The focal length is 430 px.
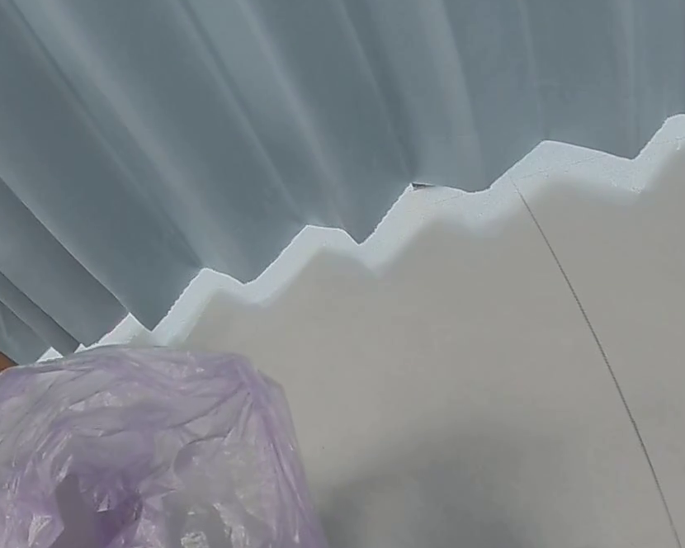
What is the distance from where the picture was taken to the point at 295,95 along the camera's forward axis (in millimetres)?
475

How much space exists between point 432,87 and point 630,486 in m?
0.474

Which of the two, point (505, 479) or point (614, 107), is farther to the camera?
point (614, 107)

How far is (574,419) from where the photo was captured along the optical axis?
321 mm

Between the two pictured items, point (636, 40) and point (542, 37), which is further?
point (542, 37)

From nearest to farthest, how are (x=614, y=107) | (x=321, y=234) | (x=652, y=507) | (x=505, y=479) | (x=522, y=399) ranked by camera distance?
(x=652, y=507) → (x=505, y=479) → (x=522, y=399) → (x=614, y=107) → (x=321, y=234)

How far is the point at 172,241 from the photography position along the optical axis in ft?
2.351

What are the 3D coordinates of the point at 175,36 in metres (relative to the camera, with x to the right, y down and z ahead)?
(-0.214, -0.308, 0.516)

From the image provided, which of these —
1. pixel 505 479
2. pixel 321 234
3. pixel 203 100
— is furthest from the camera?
pixel 321 234

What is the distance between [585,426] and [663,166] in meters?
0.429

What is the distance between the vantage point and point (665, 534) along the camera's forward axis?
0.220 metres

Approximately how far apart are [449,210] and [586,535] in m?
0.474

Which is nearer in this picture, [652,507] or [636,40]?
[652,507]

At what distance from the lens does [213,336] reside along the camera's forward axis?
649 millimetres

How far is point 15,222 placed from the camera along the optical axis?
2.049 feet

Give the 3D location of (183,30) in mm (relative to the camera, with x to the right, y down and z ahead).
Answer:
(-205, -318, 519)

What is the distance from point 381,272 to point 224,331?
25.7cm

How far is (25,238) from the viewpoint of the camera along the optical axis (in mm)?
640

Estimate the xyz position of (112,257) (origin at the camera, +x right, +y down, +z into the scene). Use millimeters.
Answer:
(-360, -37, 643)

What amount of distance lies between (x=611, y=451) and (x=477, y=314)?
21.0 centimetres

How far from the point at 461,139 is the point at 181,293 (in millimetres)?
518

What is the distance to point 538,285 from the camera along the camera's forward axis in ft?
1.481

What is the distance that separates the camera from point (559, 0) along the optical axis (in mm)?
448
